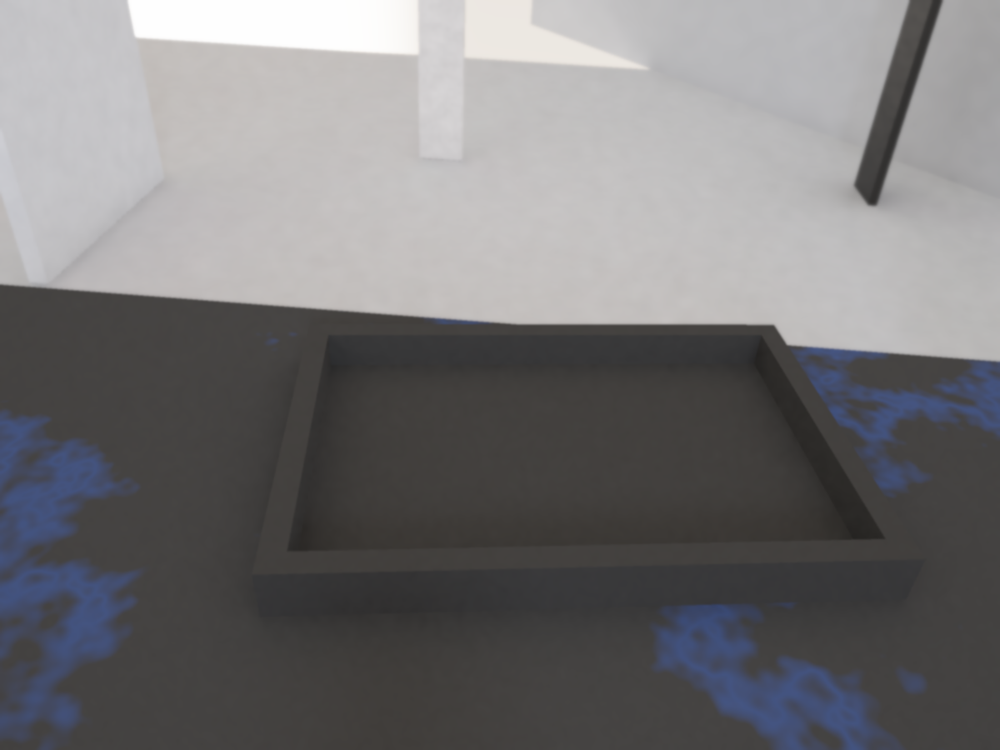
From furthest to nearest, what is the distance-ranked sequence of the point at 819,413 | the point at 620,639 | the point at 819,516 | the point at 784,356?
the point at 784,356
the point at 819,413
the point at 819,516
the point at 620,639

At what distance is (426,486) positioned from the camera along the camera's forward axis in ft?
0.82

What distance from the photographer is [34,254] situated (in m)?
2.15

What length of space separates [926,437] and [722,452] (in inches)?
3.00

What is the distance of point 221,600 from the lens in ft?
0.71

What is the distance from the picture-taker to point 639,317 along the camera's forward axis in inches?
86.20

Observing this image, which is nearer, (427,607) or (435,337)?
(427,607)

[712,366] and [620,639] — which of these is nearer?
[620,639]

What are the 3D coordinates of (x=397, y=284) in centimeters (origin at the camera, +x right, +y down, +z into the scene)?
(-28.1, -24.9, 227.8)

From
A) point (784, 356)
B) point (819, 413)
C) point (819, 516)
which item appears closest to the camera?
point (819, 516)

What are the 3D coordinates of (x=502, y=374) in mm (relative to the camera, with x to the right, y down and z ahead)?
(1, 0, 300)

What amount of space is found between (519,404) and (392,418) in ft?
0.14

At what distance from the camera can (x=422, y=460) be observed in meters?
0.26

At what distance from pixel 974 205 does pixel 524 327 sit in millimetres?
3160

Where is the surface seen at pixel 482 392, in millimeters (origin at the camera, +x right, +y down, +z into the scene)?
(-6, 6, 291)

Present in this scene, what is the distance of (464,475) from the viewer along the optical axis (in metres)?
0.26

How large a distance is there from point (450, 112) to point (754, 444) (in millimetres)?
2868

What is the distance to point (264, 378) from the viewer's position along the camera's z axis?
0.975 ft

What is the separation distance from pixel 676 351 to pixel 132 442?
0.624 feet

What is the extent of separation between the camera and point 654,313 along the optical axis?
7.241 ft

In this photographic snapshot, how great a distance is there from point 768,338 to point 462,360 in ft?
0.37

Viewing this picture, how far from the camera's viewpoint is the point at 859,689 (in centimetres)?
20.2
